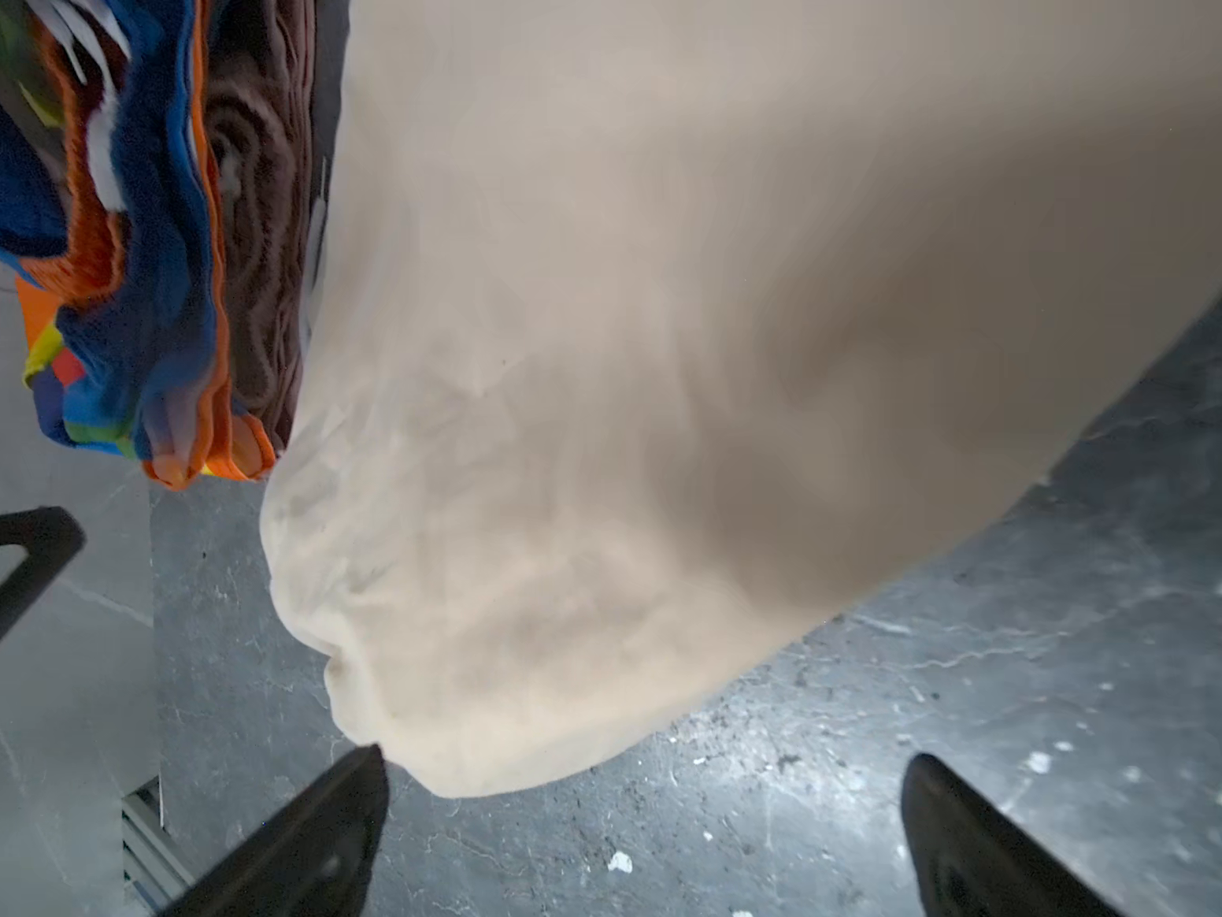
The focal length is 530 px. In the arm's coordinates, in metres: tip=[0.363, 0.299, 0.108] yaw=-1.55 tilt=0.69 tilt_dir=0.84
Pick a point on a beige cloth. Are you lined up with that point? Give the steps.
Beige cloth: pixel (653, 241)
Spot straight below the gripper: (726, 691)
Offset right in the picture: about -0.032 m
Offset up in the picture: about 0.116 m
Picture right, in the arm's axes = (cos(yaw), sin(yaw)) = (cos(-1.55), sin(-1.55)) = (0.021, -1.000)
Picture up, in the arm's axes = (-sin(yaw), cos(yaw)) = (1.000, 0.021)
Move = offset right * picture right + offset up * picture up = -0.032 * (0.021, -1.000) + 0.116 * (1.000, 0.021) = (0.115, 0.034) m
Target = tip + move = (0.363, 0.299) + (0.115, 0.034) = (0.478, 0.333) m
Length of the move = sqrt(0.115^2 + 0.034^2) = 0.120 m
Lined up (within 0.02 m)? 0.120 >= 0.02, so no
